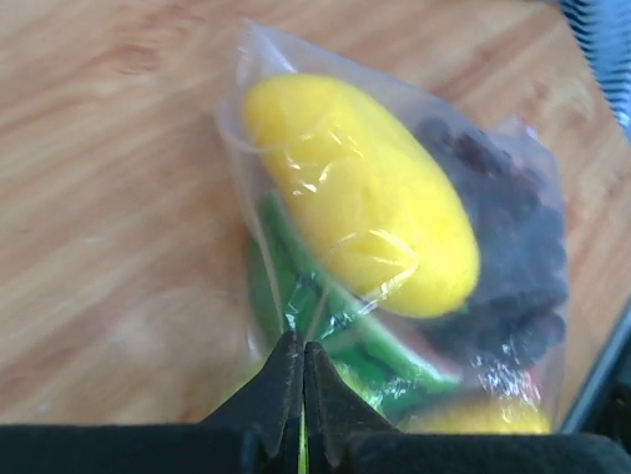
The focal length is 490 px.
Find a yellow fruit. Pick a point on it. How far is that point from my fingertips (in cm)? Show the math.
Where the fingertips would meet: pixel (303, 349), depth ≈ 14.9 cm
Yellow fruit: pixel (377, 210), depth ≈ 18.6 cm
Forward = object depth - fingertip depth = 18.6 - 14.9 = 3.7 cm
Right of the fingertips ≈ 2.8 cm
Down from the fingertips ≈ -4.8 cm
Distance = √(forward² + right² + down²) = √(3.7² + 2.8² + (-4.8)²) = 6.7 cm
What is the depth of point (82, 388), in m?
0.209
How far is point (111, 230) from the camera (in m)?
0.225
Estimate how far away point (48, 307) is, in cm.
20.7
